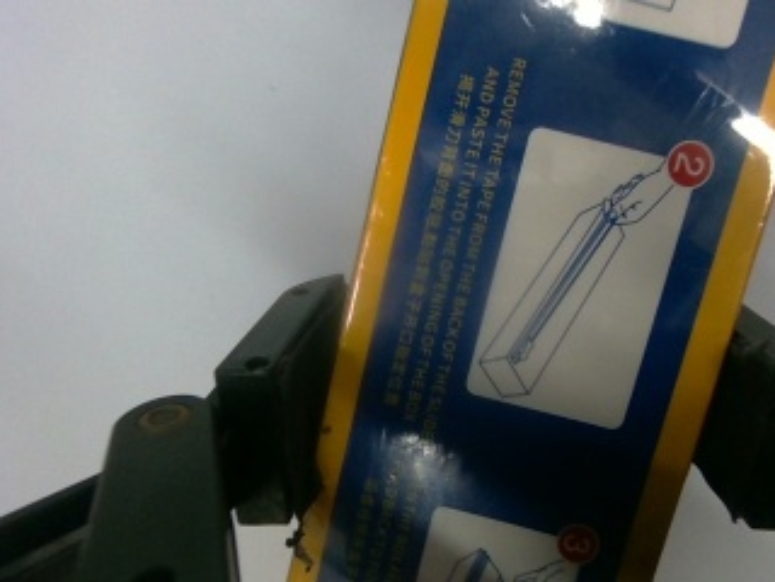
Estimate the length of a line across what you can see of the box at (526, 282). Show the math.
True size ≈ 5.4 cm
Endpoints: (360, 245), (729, 328)
Size in pixels = √((729 − 360)² + (328 − 245)²) = 378 px
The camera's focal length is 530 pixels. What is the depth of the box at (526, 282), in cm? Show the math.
Depth = focal length × true size ÷ size in pixels = 530 × 5.4 ÷ 378 = 7.6 cm
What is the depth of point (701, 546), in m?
0.133
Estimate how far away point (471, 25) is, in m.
0.071
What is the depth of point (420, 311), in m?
0.076
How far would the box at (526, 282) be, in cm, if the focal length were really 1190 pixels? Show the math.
Depth = focal length × true size ÷ size in pixels = 1190 × 5.4 ÷ 378 = 17.0 cm
